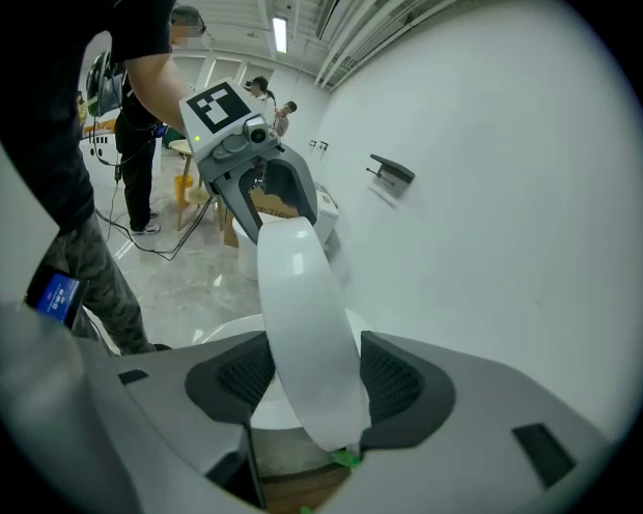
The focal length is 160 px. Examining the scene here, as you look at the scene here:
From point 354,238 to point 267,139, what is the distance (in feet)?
2.763

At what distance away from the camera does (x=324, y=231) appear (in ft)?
3.079

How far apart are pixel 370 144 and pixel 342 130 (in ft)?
3.125

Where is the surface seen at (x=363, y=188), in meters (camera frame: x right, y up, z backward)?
(0.278, 0.453, -0.964)

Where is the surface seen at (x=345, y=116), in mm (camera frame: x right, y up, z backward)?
(327, 1816, -1606)

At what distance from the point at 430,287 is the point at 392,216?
1.239ft

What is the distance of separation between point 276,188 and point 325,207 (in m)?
0.689

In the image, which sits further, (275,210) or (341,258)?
(275,210)

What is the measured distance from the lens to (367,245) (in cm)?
82.1

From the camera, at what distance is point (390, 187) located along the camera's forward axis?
73.9 centimetres

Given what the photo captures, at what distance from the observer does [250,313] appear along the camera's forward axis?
3.150ft

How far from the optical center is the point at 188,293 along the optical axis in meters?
0.825

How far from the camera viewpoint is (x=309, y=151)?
3209mm

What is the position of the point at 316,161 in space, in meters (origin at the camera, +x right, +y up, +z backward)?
(-0.071, 1.612, -2.382)

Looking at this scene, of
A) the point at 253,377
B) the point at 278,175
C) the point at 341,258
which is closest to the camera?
the point at 253,377

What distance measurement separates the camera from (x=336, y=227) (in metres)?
1.207

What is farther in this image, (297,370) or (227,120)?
(227,120)

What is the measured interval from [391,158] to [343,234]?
0.567m

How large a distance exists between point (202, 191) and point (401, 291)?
1.860 m

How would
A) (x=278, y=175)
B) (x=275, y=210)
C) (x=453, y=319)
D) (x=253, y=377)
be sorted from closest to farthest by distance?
1. (x=253, y=377)
2. (x=278, y=175)
3. (x=453, y=319)
4. (x=275, y=210)

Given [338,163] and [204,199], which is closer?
[204,199]

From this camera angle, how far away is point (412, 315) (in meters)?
0.499

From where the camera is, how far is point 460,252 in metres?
0.391
